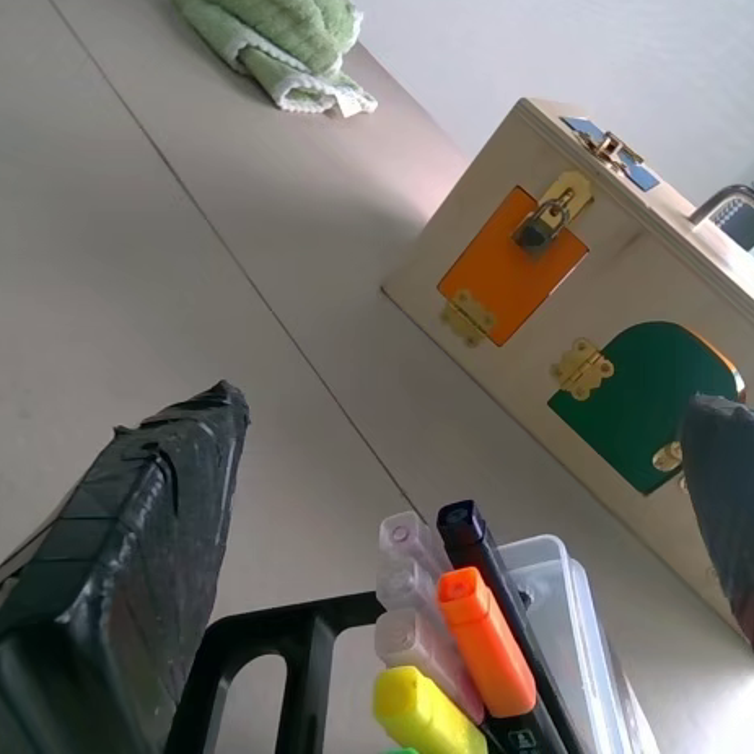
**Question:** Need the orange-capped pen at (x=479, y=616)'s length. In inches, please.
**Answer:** roughly 1.1 inches

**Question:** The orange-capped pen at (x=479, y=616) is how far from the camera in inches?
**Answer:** roughly 4.1 inches

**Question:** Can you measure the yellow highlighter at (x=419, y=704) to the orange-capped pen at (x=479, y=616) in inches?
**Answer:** roughly 0.6 inches

